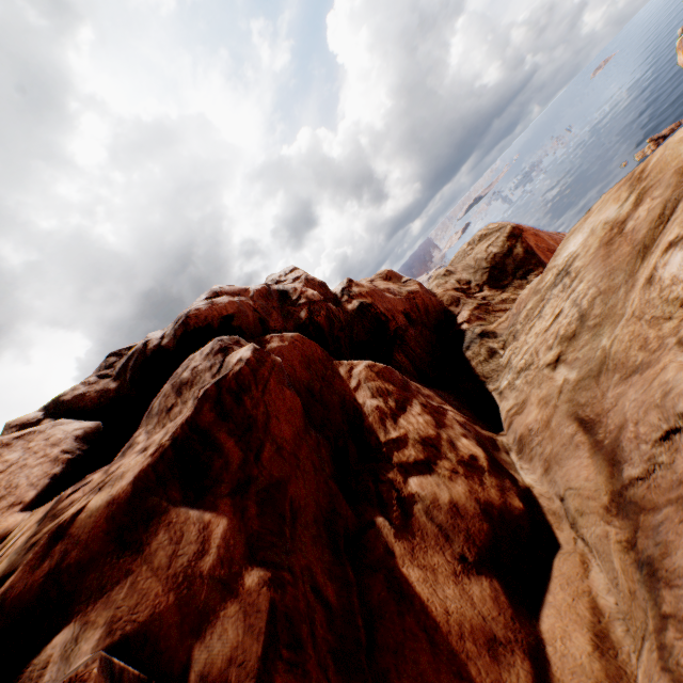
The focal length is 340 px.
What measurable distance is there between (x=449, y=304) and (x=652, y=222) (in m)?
12.5

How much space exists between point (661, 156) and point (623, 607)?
9.86 m

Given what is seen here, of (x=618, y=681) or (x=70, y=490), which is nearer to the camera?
(x=618, y=681)

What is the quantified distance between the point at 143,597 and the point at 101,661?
1.19 m

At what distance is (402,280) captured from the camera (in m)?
23.7

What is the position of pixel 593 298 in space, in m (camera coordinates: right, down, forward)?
(6.70, -1.15, 9.06)

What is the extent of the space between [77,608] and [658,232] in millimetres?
11815

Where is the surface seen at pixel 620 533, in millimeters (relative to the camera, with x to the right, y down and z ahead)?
(4581, 3144, 5605)

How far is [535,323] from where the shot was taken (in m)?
11.8

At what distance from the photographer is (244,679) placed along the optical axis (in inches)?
146

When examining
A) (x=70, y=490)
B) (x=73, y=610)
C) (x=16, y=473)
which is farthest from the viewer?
(x=16, y=473)

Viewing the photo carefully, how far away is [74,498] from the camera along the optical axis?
577 centimetres

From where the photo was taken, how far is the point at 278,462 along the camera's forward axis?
7.14 metres

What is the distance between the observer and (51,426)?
880cm

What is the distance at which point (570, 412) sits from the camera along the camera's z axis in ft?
27.3

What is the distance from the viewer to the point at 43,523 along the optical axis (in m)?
5.29

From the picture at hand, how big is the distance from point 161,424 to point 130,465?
2.09m

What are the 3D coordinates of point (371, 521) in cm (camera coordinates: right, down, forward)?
(63, 375, 711)

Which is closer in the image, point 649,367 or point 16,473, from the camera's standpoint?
point 649,367

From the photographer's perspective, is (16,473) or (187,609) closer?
(187,609)

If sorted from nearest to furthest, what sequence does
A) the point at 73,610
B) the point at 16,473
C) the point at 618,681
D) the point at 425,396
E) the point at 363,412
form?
the point at 73,610
the point at 618,681
the point at 16,473
the point at 363,412
the point at 425,396

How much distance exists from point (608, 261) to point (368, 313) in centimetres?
923

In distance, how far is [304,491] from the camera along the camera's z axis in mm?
7211
